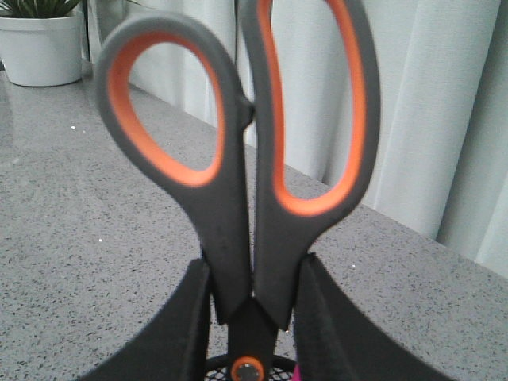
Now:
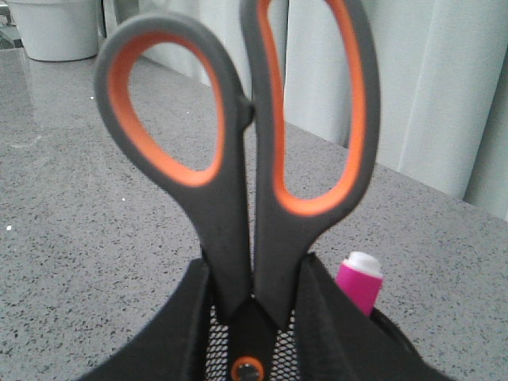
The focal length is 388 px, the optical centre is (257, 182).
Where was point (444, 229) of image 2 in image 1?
[416, 272]
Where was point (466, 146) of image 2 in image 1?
[437, 189]
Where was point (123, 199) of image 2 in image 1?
[100, 240]
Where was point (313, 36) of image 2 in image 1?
[293, 76]
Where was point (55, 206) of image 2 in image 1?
[29, 248]
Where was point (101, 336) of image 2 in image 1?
out of view
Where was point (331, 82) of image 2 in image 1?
[310, 120]
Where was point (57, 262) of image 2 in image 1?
[29, 311]
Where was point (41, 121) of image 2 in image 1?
[20, 153]
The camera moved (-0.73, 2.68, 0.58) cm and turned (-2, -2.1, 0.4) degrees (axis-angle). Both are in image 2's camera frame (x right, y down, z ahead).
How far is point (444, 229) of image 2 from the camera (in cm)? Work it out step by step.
In image 1: (416, 272)
Lens distortion: small
With the camera's turn undone = (416, 272) rotated by (2, 2.1, -0.4) degrees = (432, 258)
Shift in y = 258 - 229 = 29 px
Pixels from centre = 258 - 182 = 76 px
Depth = (focal length * move down - pixels from centre * move ahead) / shift = (388 * 2.68 - 76 * 0.58) / 29 = (1039.84 - 44.08) / 29 = 995.76 / 29 = 34.3 cm
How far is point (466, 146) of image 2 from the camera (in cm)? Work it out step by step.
In image 1: (437, 189)
Lens distortion: small
With the camera's turn undone = (437, 189) rotated by (2, 2.1, -0.4) degrees = (455, 174)
Shift in y = 174 - 146 = 28 px
Pixels from centre = 174 - 182 = -8 px
Depth = (focal length * move down - pixels from centre * move ahead) / shift = (388 * 2.68 - (-8) * 0.58) / 28 = (1039.84 - (-4.64)) / 28 = 1044.48 / 28 = 37.3 cm
